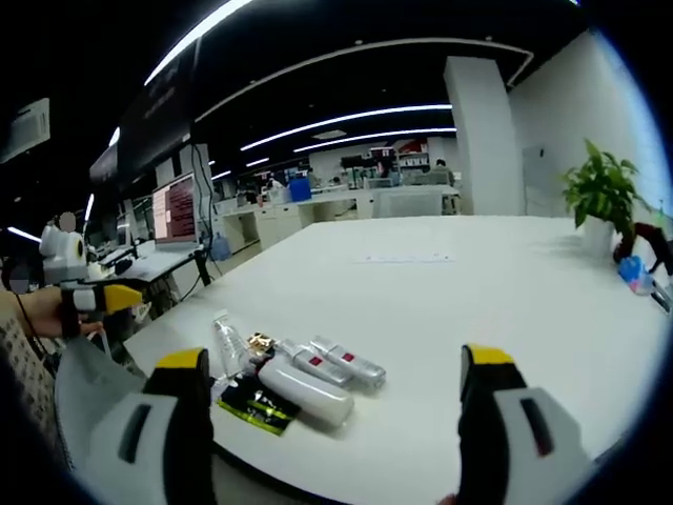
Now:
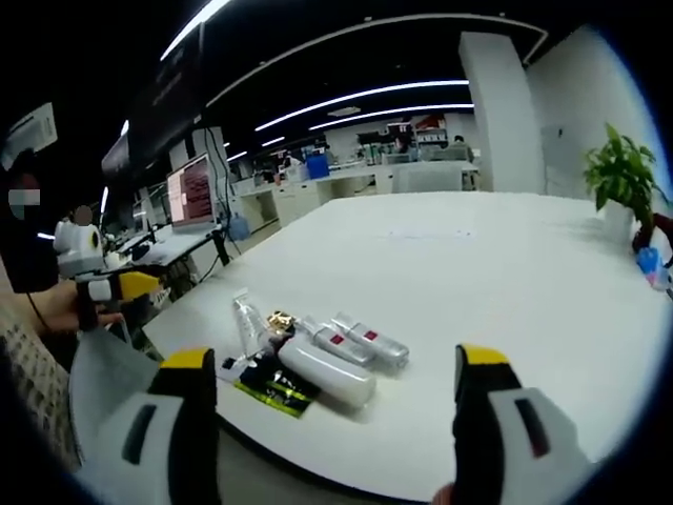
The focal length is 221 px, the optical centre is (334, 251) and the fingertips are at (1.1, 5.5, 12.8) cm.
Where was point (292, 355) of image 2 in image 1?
[272, 376]
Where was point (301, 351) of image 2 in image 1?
[281, 373]
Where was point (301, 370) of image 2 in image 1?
[281, 390]
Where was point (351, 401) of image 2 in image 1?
[330, 419]
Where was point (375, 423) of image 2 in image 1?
[354, 440]
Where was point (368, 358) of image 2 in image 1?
[346, 378]
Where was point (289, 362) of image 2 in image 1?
[269, 382]
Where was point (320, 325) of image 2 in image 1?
[299, 347]
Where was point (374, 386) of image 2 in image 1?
[352, 405]
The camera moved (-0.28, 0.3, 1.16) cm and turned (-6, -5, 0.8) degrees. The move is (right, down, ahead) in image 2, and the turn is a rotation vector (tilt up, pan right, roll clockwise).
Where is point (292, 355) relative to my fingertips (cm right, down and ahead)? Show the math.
Same point in image 1: (272, 376)
Lens distortion: too large to triangulate
Depth by eye ≈ 23.9 cm
Right of the camera ≈ -4.9 cm
Down from the camera ≈ 12.4 cm
From the fingertips = (right, down, depth) - fingertips = (-4.9, 12.4, 23.9) - (1.1, 5.5, 12.8) = (-6.0, 6.9, 11.1) cm
Between the fingers? no
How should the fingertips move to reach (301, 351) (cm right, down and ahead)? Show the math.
Same point in image 1: (281, 373)
Lens distortion: too large to triangulate
Depth by eye ≈ 24.0 cm
Right of the camera ≈ -3.9 cm
Down from the camera ≈ 11.9 cm
From the fingertips = (right, down, depth) - fingertips = (-3.9, 11.9, 24.0) - (1.1, 5.5, 12.8) = (-5.0, 6.4, 11.2) cm
Between the fingers? no
